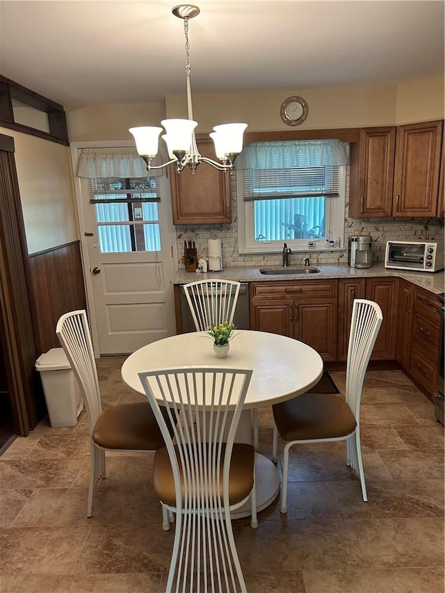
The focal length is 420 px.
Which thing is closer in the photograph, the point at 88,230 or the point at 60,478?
the point at 60,478

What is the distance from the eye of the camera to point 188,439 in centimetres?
166

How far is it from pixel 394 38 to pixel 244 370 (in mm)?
2262

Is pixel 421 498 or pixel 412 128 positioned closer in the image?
pixel 421 498

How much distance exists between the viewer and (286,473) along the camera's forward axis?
2197 millimetres

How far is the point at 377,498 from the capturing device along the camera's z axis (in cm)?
232

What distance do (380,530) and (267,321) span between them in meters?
2.02

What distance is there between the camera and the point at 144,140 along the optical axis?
2.02m

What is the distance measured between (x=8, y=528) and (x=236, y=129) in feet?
7.64

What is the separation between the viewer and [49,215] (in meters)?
3.58

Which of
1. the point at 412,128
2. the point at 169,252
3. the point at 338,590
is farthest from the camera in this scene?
the point at 169,252

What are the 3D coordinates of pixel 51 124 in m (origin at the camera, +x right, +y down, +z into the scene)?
(-1.56, -1.57, 3.86)

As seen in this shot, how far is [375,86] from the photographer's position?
146 inches

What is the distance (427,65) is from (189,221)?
2236 mm

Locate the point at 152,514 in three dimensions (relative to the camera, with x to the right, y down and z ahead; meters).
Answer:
(-0.37, 1.16, 2.26)

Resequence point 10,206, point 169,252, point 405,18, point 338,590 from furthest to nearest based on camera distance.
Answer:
point 169,252 > point 10,206 > point 405,18 > point 338,590

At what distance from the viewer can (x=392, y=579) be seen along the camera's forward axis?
1836 mm

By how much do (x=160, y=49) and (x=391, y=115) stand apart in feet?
7.33

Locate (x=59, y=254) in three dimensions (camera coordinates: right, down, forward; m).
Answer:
(-1.44, -0.37, 3.74)

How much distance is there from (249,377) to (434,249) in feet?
8.93

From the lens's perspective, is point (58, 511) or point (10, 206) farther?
point (10, 206)

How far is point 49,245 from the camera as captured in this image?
3.57 m

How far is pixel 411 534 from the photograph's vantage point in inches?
81.4
